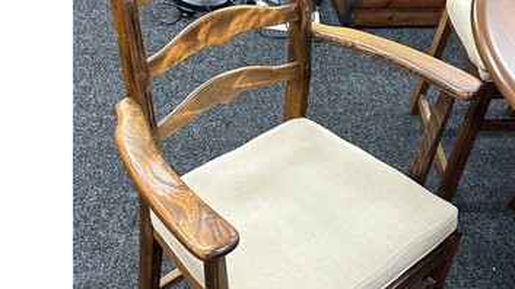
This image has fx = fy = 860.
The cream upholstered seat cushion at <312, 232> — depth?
5.1ft
